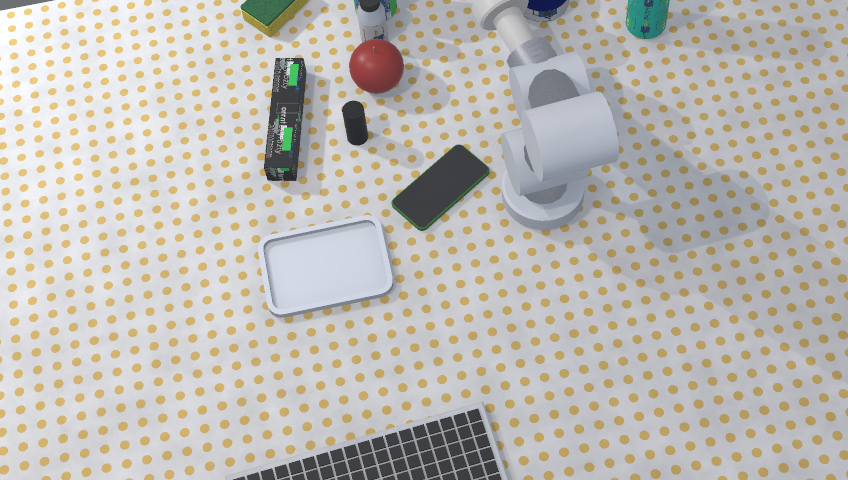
Q1. Is it more than 1 m from the camera to the phone @ (440, 187)? Yes or no?
A1. Yes

Q2. Looking at this photo, what's the depth of the box @ (285, 119)? (in meters) Number only.
A2. 2.14

Q3. How much distance separates the camera from the tray @ (325, 266)? (in meters) Number only.
A3. 2.06

Q4. How far from the camera would you say point (353, 272) is? (in meters) Number only.
A4. 2.05

